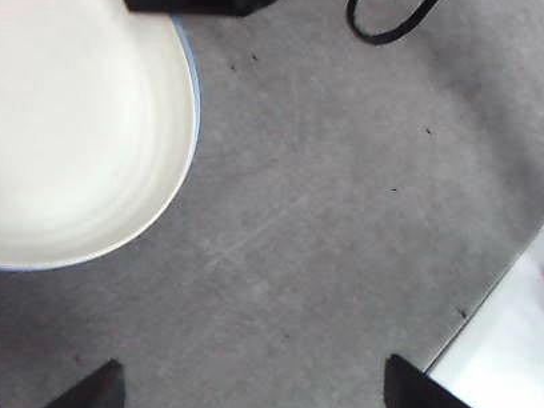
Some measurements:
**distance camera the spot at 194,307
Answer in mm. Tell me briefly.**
The z-distance from the camera to the spot at 194,307 is 357 millimeters.

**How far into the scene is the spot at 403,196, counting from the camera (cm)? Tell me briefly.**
The distance between the lens and the spot at 403,196 is 48.0 centimeters.

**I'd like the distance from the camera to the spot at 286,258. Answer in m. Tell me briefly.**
Relative to the camera, the spot at 286,258 sits at a depth of 0.403 meters.

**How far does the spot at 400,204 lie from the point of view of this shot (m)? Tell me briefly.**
In this image, the depth of the spot at 400,204 is roughly 0.475 meters.

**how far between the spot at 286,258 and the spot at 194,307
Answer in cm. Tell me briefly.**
Taking depth into account, the spot at 286,258 and the spot at 194,307 are 7.6 centimeters apart.

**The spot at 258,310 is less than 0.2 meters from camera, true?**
no

